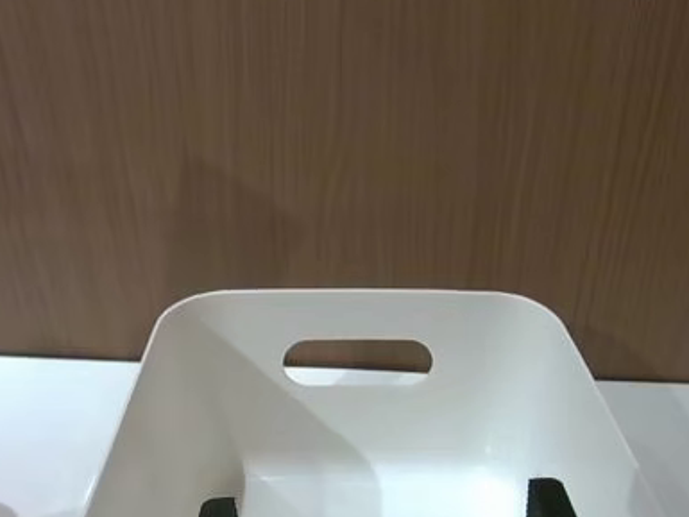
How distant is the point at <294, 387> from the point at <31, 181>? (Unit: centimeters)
20.9 cm
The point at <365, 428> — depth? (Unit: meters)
0.397 m
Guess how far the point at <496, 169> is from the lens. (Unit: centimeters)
41.7 cm
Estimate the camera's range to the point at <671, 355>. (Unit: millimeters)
475 mm
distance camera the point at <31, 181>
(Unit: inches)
17.2 in
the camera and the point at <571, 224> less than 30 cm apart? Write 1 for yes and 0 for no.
0
